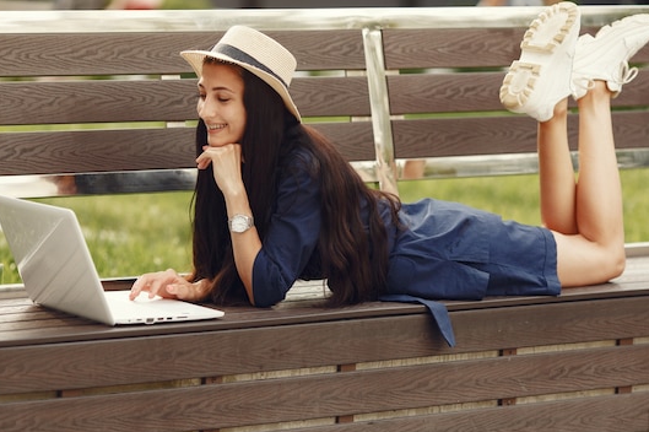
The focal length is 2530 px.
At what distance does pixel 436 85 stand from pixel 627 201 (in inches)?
183

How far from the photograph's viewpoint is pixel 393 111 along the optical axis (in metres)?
8.66

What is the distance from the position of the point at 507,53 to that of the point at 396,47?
50 cm

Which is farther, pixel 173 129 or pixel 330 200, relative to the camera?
pixel 173 129

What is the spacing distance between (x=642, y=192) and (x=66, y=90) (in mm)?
6610

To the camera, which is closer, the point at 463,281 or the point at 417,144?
the point at 463,281

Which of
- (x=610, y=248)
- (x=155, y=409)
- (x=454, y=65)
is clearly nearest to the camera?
(x=155, y=409)

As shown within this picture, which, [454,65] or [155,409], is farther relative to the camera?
[454,65]

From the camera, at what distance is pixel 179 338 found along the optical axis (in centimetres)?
618

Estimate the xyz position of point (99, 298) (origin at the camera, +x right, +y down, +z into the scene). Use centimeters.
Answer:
(-54, 20, 613)

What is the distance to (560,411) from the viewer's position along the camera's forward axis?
23.1 ft

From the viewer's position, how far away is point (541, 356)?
22.9 ft

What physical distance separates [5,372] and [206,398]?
58 cm

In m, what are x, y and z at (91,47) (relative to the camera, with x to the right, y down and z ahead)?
(-0.73, -0.53, 7.94)

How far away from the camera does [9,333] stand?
6.16 metres

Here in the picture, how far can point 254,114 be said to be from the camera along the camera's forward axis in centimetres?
679

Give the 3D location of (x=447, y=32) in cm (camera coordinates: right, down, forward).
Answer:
(43, -64, 888)

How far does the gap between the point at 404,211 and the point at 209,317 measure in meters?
1.17

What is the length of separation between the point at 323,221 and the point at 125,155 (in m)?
1.33

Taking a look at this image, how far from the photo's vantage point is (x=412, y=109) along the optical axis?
28.6 feet

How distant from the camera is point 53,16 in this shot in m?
7.94

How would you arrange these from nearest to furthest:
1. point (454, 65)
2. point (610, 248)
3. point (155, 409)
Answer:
point (155, 409), point (610, 248), point (454, 65)

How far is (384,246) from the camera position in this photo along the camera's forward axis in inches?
273
